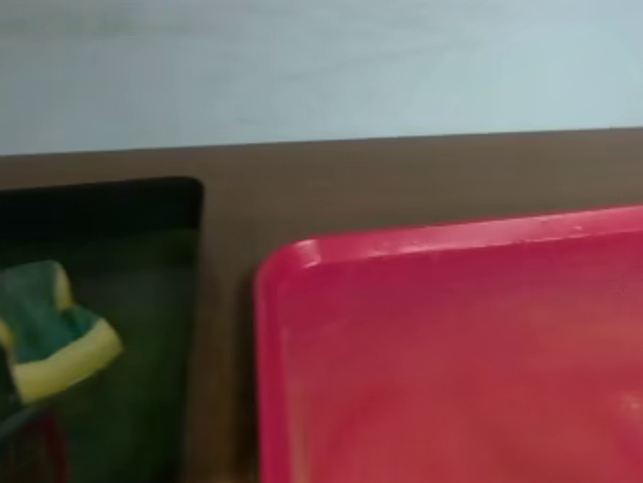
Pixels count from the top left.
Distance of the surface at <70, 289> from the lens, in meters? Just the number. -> 0.422
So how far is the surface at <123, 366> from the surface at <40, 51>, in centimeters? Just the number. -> 35.5
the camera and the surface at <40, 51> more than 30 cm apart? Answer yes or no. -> Yes.
